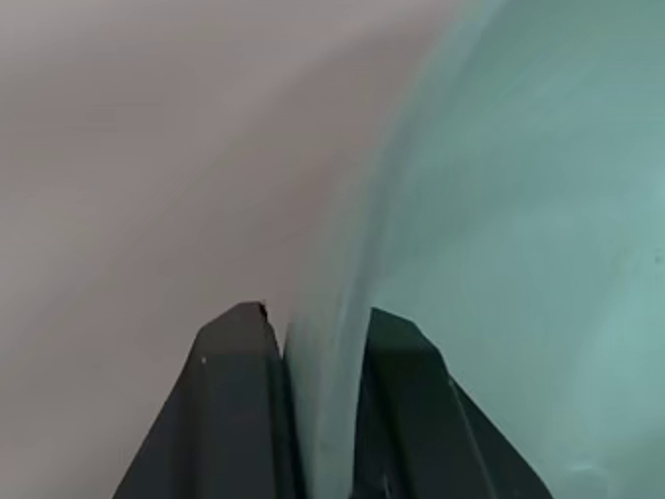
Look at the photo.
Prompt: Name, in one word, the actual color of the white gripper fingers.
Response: Black

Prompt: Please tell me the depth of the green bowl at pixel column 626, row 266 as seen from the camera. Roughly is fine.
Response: 136mm.

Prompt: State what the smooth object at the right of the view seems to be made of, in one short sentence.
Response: It seems to be made of plastic.

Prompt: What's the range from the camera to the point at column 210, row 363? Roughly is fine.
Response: 72mm.

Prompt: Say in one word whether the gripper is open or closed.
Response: Open

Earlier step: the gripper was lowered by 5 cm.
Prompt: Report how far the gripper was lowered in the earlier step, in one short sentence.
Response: The gripper was lowered by 5 cm.

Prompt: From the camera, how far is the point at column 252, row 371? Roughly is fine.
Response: 71mm.

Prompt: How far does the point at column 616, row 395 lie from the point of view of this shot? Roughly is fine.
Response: 135mm.

